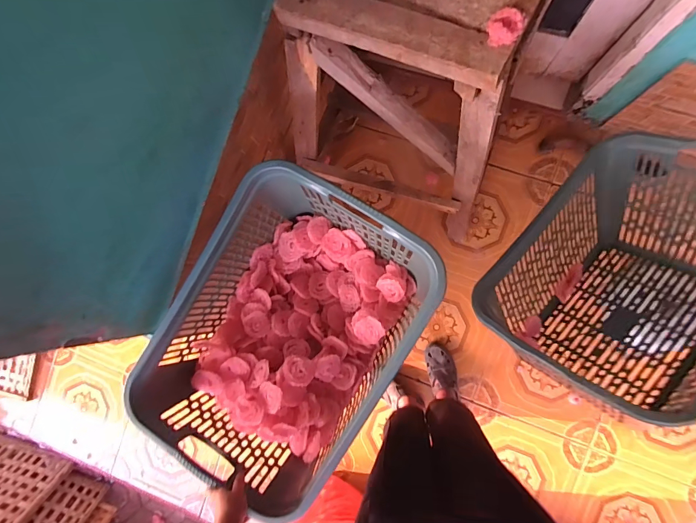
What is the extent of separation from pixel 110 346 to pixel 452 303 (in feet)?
4.311

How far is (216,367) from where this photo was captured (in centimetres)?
80.9

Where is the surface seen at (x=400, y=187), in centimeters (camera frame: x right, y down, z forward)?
(13.6, -19.2, 98.4)

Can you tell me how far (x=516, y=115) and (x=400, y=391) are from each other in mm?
998

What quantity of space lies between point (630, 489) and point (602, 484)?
3.30 inches

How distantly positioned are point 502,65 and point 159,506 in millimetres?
1889

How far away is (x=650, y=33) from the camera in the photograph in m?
0.885

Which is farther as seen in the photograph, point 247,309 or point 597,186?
point 597,186

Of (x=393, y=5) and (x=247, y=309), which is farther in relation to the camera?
(x=247, y=309)

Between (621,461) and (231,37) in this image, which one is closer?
(231,37)

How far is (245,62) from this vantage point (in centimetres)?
79.2

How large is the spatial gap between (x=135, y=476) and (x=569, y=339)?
161.5 cm

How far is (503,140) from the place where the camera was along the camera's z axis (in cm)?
128.9

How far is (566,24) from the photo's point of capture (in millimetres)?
1062

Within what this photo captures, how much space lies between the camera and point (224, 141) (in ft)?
2.636

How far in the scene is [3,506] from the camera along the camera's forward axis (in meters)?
1.368

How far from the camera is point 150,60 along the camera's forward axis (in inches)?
22.36

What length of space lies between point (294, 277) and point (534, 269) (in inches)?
23.74

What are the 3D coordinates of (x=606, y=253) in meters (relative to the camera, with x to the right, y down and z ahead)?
(0.731, -0.021, 1.051)

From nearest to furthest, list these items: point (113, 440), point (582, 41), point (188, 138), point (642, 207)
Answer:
point (188, 138)
point (642, 207)
point (582, 41)
point (113, 440)

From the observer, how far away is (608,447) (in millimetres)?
1186

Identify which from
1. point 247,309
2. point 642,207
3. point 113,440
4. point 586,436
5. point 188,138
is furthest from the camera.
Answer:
point 113,440

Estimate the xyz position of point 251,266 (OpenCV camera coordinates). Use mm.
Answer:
(-220, 14, 846)
